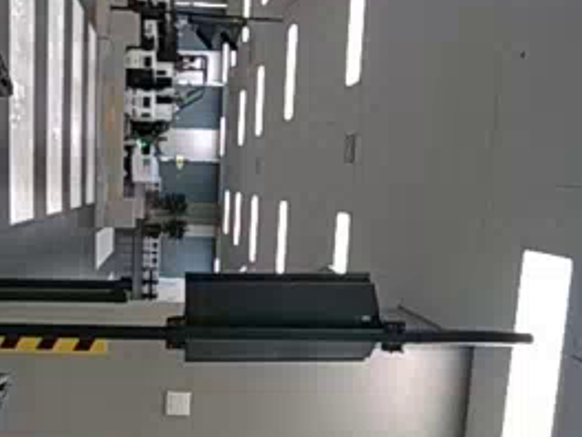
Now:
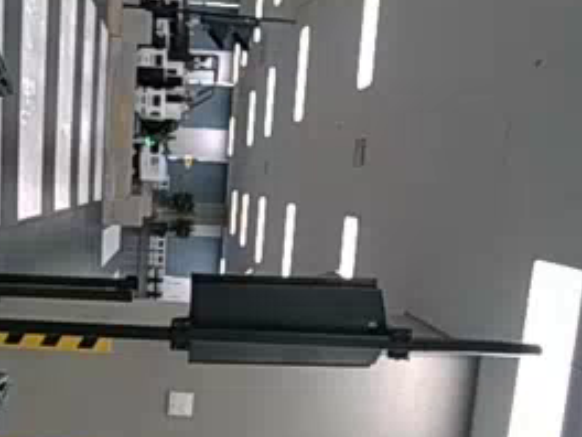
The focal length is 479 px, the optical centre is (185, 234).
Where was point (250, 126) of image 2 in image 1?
[240, 126]
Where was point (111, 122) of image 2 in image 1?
[102, 124]
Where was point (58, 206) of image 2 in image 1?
[50, 210]
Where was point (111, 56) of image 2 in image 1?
[100, 58]
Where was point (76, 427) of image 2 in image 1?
[74, 429]
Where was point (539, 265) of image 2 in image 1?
[528, 256]
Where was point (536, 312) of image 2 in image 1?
[527, 301]
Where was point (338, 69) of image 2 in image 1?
[326, 66]
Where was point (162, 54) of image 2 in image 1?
[150, 55]
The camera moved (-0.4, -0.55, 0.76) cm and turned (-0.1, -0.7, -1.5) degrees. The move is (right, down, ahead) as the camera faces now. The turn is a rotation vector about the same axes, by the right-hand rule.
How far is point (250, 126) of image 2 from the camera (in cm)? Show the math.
Match in image 1: (240, 126)
Lens distortion: small
Corrected for the turn = (240, 126) rotated by (0.1, 0.7, 1.5) degrees = (249, 127)
Disparity in x = 249 - 250 = -1 px, too small to triangulate
Estimated depth: about 993.6 cm
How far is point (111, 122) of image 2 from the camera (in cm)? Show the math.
Match in image 1: (102, 124)
Lens distortion: small
Corrected for the turn = (102, 124) rotated by (0.1, 0.7, 1.5) degrees = (111, 121)
Disparity in y = 121 - 122 = -1 px, too small to triangulate
Estimated depth: about 710.4 cm
